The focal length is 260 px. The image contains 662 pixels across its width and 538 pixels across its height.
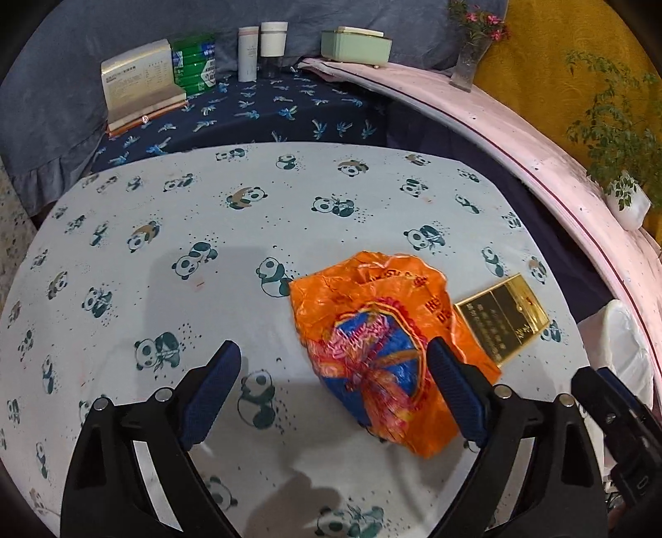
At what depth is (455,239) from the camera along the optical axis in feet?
0.682

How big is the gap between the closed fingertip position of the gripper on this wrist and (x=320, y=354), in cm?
1.3

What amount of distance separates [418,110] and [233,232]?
44.5cm

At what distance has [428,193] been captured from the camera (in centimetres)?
24.5

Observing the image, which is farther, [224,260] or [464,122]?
[464,122]

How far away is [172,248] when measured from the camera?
171 millimetres

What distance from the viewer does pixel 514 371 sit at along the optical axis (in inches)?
5.41

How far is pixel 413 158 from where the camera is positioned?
0.961ft

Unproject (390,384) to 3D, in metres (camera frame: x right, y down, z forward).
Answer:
(0.030, 0.060, 0.120)

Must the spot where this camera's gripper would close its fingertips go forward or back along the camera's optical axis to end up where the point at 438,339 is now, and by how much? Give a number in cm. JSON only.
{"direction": "back", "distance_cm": 2.9}

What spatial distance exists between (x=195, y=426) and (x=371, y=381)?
0.284 ft

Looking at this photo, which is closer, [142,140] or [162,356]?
[162,356]

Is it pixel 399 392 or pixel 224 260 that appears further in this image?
pixel 224 260

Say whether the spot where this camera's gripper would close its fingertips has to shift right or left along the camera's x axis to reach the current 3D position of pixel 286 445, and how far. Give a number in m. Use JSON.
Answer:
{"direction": "left", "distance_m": 0.023}

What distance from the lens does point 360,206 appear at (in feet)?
0.710

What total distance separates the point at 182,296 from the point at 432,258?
7.36 inches

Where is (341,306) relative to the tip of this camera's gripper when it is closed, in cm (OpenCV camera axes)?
(0.5, -1.5, 0.3)

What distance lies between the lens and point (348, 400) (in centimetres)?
11.6

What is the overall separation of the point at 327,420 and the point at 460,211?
8.93 inches

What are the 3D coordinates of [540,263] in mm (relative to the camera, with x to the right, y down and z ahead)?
(229, -6, 211)

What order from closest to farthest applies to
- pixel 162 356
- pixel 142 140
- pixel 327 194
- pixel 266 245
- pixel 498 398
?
pixel 498 398 → pixel 162 356 → pixel 266 245 → pixel 327 194 → pixel 142 140

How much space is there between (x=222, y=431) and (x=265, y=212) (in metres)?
0.163

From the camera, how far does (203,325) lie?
0.457 ft

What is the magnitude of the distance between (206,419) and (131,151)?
47.6cm

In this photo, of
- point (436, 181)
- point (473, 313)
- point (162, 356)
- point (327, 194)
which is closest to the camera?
point (162, 356)

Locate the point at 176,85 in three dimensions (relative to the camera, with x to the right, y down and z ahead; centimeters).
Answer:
(-41.1, -48.2, 44.6)

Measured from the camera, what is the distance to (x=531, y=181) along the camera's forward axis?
0.955 ft
